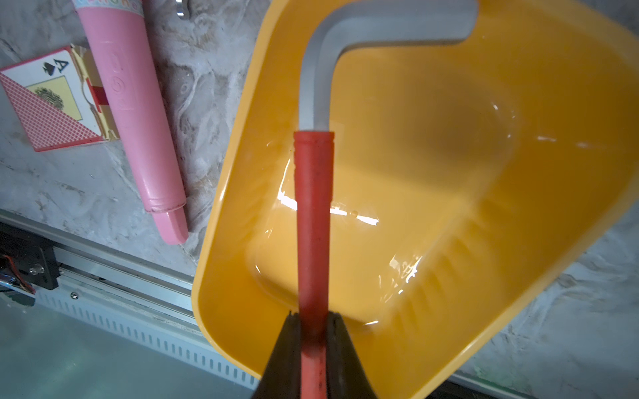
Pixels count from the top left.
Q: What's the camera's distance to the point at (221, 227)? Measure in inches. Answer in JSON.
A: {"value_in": 5.6}
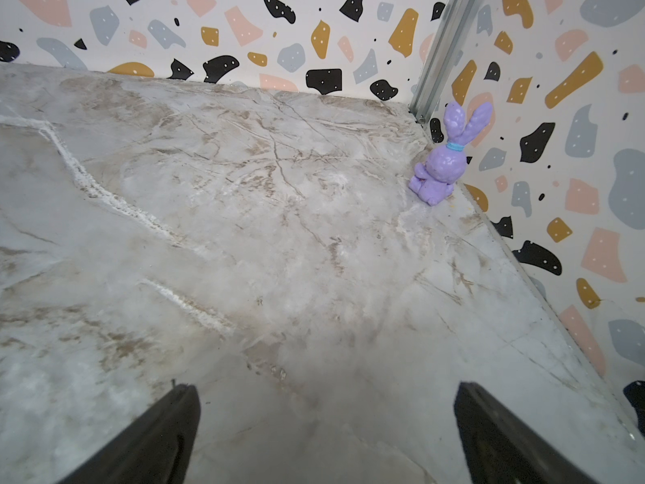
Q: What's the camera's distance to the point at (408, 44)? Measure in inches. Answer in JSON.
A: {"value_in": 14.9}
